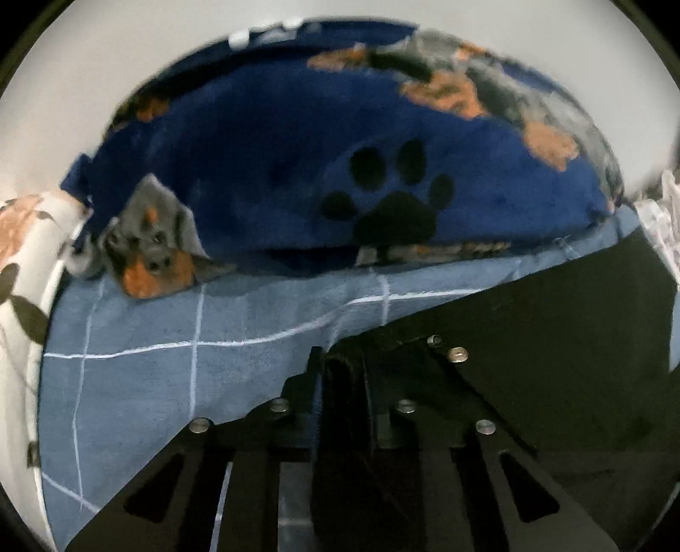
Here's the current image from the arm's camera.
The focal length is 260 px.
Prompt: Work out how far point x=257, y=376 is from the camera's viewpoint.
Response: It's about 12.3cm away.

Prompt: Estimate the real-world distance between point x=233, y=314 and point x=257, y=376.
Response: Around 4.7cm.

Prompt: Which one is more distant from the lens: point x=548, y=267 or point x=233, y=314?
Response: Point x=548, y=267 is further.

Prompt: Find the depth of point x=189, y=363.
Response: Close to 13.2cm.

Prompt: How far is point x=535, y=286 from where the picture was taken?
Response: Approximately 16.0cm.

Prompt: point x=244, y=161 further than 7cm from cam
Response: yep

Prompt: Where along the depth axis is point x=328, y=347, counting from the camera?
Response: Somewhere near 12.8cm.

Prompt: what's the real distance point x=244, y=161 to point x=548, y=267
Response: ~25.5cm

